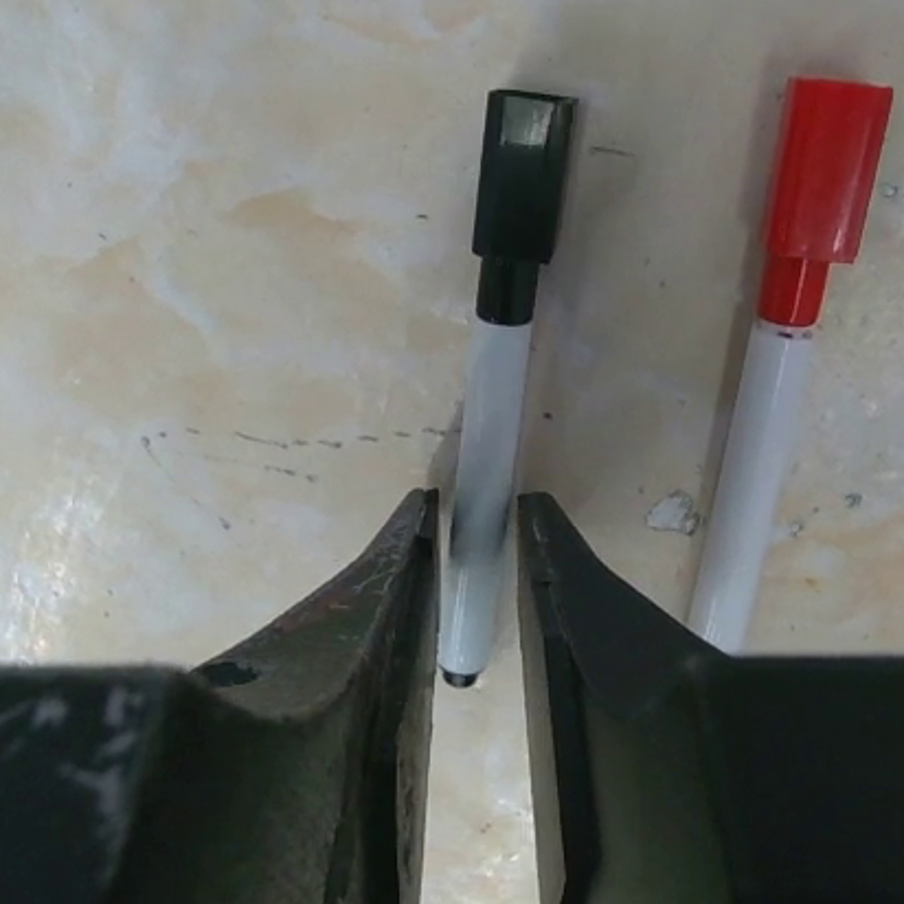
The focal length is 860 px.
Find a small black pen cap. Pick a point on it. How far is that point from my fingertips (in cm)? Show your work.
Where the fingertips would meet: at (484, 510), depth ≈ 14.9 cm
Small black pen cap: at (529, 123), depth ≈ 11.6 cm
Forward = object depth - fingertip depth = 11.6 - 14.9 = -3.3 cm
Right of the fingertips ≈ 0.7 cm
Down from the fingertips ≈ -5.7 cm
Distance = sqrt(forward^2 + right^2 + down^2) = sqrt((-3.3)^2 + 0.7^2 + (-5.7)^2) = 6.6 cm
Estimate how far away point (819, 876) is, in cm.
3.1
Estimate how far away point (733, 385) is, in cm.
13.8
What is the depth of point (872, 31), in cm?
11.7
